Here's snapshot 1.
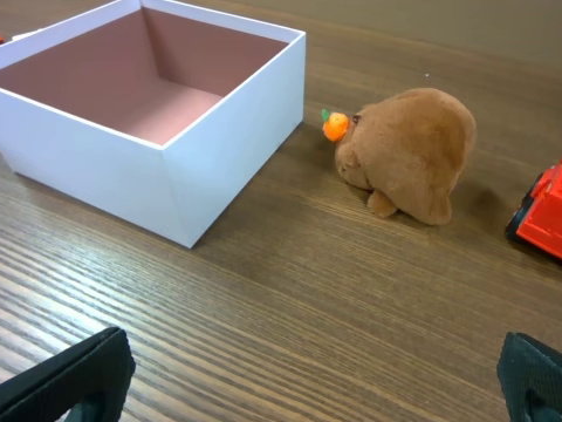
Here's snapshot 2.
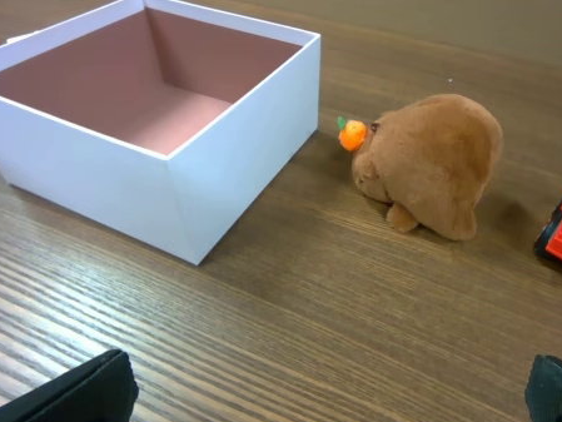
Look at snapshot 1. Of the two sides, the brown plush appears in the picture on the right.
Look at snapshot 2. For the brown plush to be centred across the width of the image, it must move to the left.
